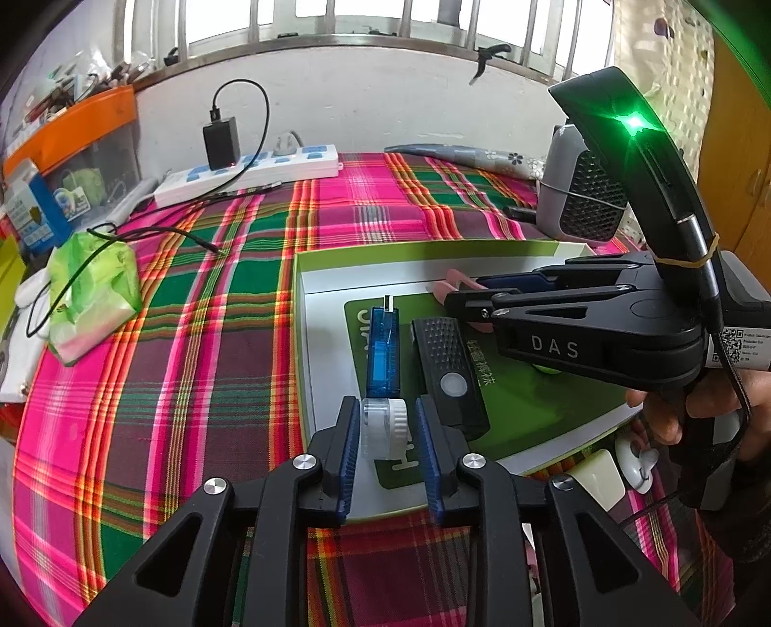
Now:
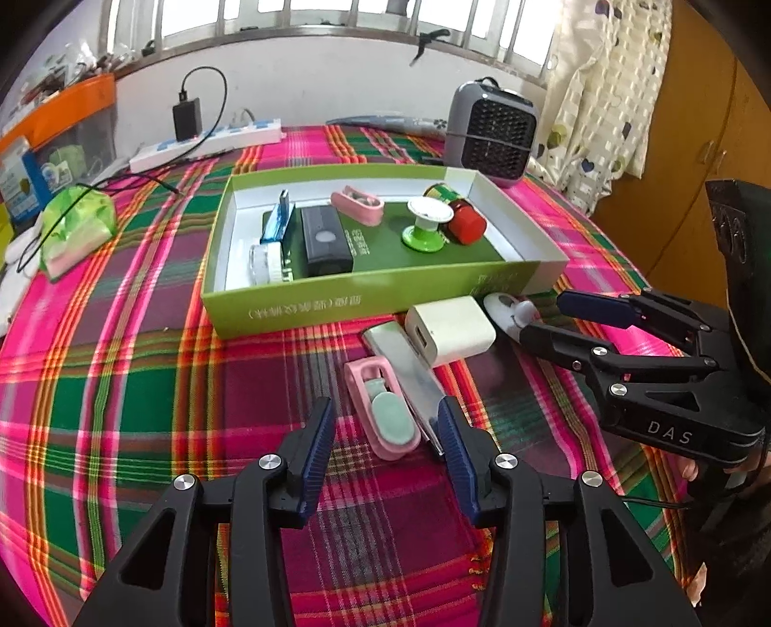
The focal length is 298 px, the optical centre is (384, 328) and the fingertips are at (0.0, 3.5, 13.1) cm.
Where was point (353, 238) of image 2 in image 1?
[471, 357]
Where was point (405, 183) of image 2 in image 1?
[512, 262]
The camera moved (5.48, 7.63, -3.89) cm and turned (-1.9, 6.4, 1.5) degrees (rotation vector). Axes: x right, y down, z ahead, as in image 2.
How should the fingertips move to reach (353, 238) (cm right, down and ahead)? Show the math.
Match in image 1: (471, 357)
Lens distortion: small
With the camera's turn undone = (471, 357) rotated by (1.9, -6.4, -1.5) degrees = (436, 345)
Shift in y = 345 - 238 = 107 px
Pixels from centre = 345 - 328 = 17 px
Depth = (focal length * move down - pixels from centre * move ahead) / shift = (298 * 7.63 - 17 * (-3.89)) / 107 = (2273.74 - (-66.13)) / 107 = 2339.87 / 107 = 21.9 cm
Right of the camera: about -2.4 cm
Down from the camera: about -6.8 cm
From the fingertips = (right, down, depth) - fingertips = (-2.4, -6.8, 21.9) - (0.0, 3.5, 13.1) = (-2.4, -10.3, 8.8) cm
If I closed now, would that point be between the fingertips? no
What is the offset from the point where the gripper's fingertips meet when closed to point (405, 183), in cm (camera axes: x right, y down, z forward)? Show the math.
Match in image 1: (512, 262)
Lens distortion: too large to triangulate
Estimated depth: about 25.6 cm
Right of the camera: about 2.0 cm
Down from the camera: about -13.6 cm
From the fingertips = (right, down, depth) - fingertips = (2.0, -13.6, 25.6) - (0.0, 3.5, 13.1) = (2.0, -17.1, 12.5) cm
If I closed now, would that point be between the fingertips? no
